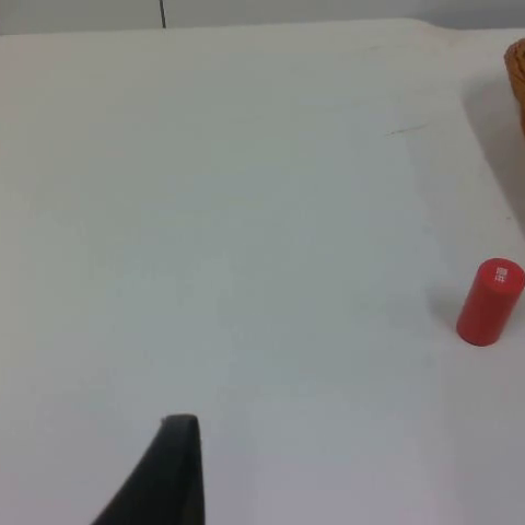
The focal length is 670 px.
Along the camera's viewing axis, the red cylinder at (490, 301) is 0.430 meters out.
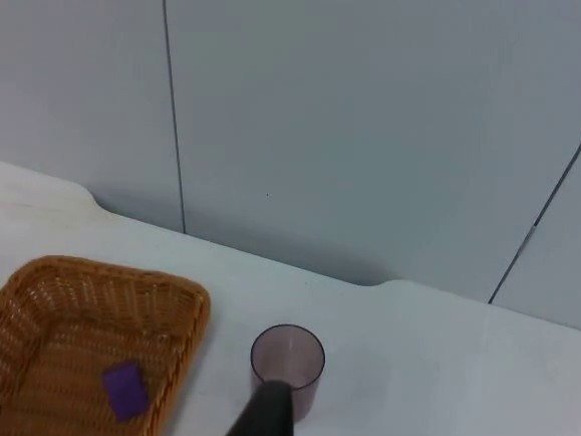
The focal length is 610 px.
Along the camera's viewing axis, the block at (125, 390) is 0.597 meters out.
